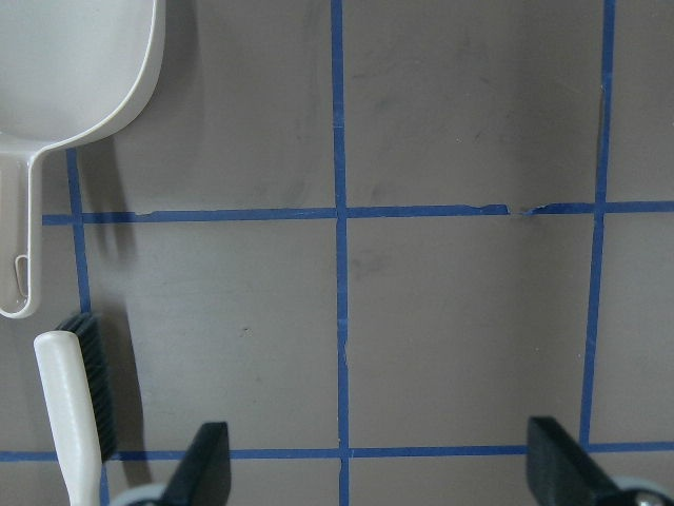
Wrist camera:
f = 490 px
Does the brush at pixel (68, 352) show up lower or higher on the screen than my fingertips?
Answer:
higher
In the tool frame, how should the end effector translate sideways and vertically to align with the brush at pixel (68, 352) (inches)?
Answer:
9.7 in left, 2.1 in down
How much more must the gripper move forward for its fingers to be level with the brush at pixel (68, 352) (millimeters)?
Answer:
252 mm
